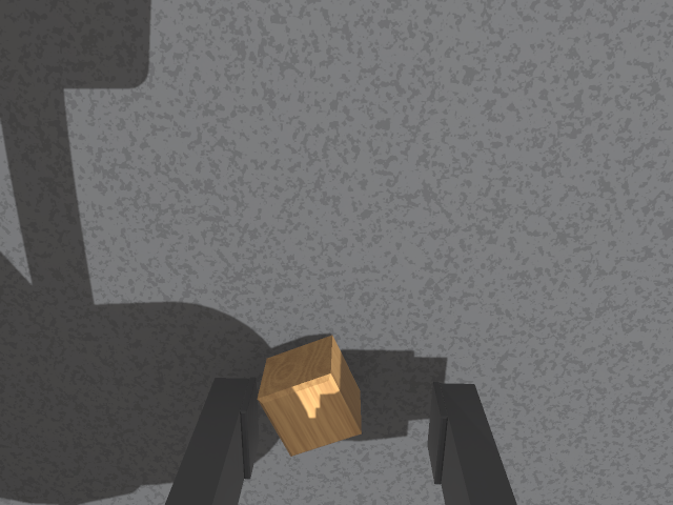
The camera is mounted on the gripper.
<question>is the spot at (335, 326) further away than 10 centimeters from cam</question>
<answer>Yes</answer>
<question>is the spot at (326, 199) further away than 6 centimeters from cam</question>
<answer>Yes</answer>
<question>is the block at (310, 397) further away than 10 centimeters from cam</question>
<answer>Yes</answer>
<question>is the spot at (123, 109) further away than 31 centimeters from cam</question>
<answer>No</answer>
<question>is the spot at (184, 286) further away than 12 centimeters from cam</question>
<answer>Yes</answer>
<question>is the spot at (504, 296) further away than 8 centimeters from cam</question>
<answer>Yes</answer>
